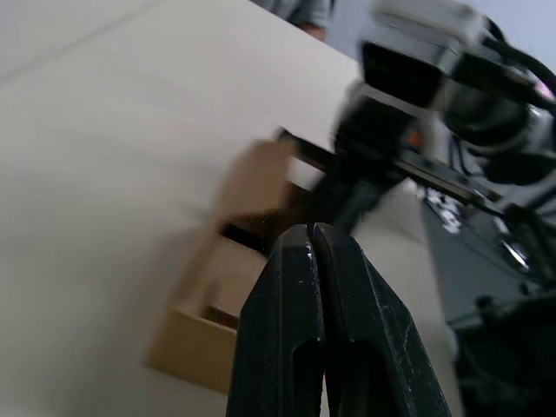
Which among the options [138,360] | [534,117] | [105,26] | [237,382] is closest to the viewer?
[237,382]

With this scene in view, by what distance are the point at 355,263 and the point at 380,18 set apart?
140mm

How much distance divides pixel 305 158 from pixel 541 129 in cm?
18.0

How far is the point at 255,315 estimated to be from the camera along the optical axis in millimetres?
62

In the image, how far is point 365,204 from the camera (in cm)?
18.7

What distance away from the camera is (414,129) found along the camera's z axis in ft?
0.62

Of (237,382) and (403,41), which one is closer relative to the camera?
(237,382)

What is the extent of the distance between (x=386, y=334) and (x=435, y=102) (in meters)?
0.16

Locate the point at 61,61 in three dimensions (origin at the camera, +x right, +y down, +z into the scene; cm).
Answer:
(-17.0, -11.5, 26.6)

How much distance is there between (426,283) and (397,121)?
0.569ft

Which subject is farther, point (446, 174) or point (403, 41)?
point (446, 174)

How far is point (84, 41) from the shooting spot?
29.9 cm

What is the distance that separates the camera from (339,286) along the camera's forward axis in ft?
0.21

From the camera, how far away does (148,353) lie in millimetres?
153

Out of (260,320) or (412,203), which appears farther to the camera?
(412,203)

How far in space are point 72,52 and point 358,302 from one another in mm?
320

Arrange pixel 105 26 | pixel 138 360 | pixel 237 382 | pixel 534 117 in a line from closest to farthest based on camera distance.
pixel 237 382
pixel 138 360
pixel 534 117
pixel 105 26

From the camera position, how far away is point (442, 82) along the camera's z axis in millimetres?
163

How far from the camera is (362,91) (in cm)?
18.6

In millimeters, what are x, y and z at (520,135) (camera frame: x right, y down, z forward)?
(178, -53, 248)

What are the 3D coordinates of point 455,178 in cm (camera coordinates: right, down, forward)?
(13.0, -2.1, 25.0)

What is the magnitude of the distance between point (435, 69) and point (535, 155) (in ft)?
0.56

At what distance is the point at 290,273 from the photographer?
6.7 centimetres
